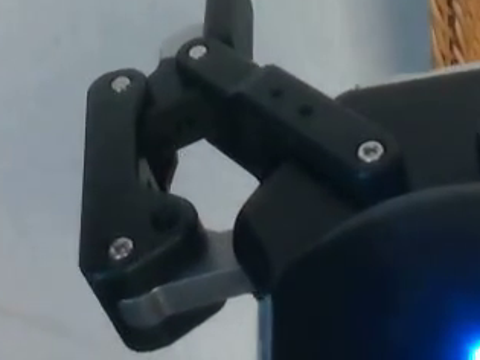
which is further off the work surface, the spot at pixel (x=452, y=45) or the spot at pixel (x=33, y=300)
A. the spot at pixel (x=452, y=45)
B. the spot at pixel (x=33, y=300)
A.
